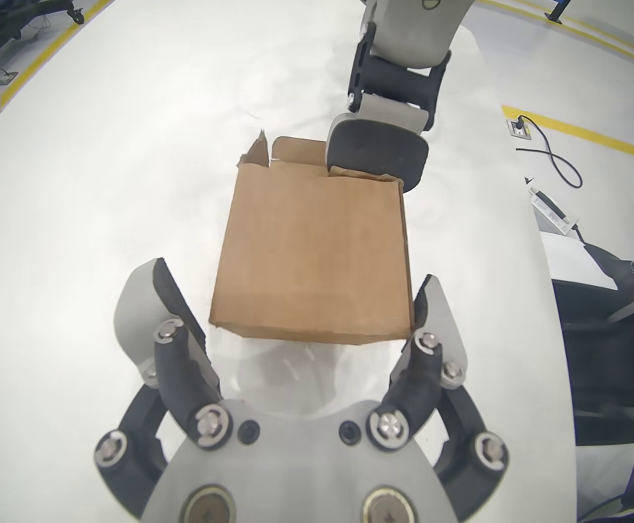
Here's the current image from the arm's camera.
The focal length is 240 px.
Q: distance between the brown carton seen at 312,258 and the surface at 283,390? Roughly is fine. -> roughly 10 centimeters
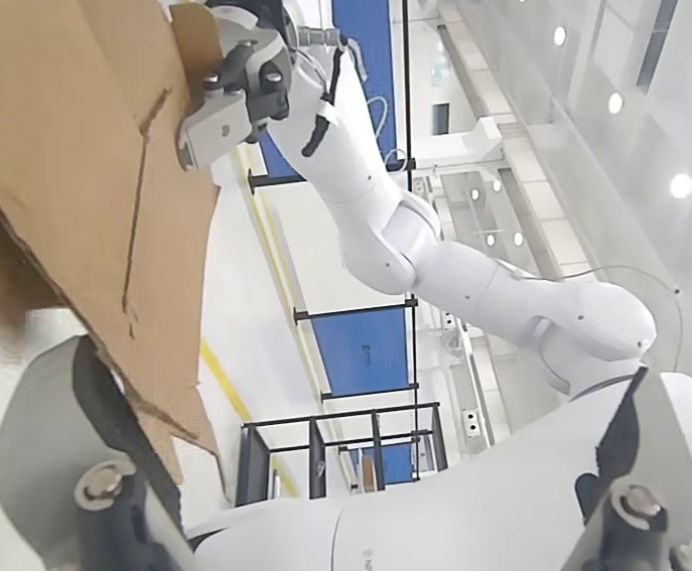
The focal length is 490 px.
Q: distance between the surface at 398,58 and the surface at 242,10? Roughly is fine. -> roughly 369 centimeters
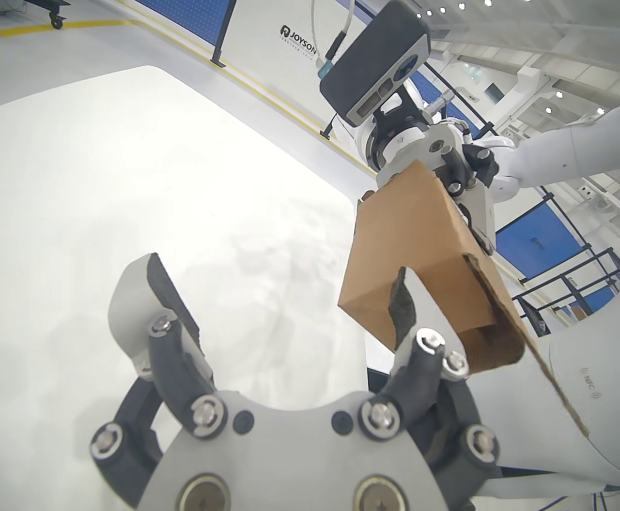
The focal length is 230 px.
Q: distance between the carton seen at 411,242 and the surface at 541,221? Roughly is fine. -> roughly 451 centimeters
